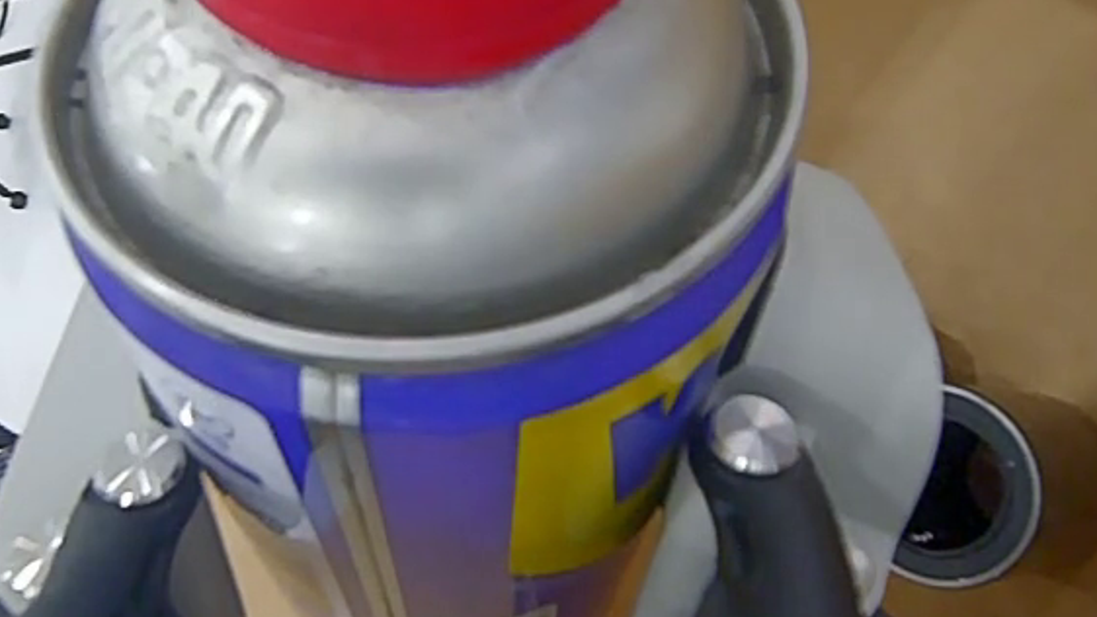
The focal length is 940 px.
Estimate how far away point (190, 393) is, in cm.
7.7
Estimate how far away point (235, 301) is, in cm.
6.8
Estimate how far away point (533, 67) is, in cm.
6.5
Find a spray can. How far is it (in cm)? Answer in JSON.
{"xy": [422, 129], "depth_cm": 6.4}
